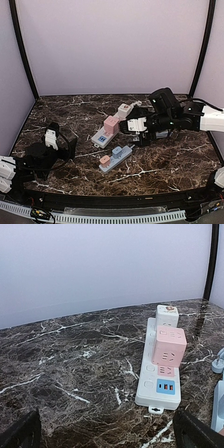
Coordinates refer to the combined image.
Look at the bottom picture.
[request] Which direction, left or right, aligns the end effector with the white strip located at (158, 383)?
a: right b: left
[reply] a: right
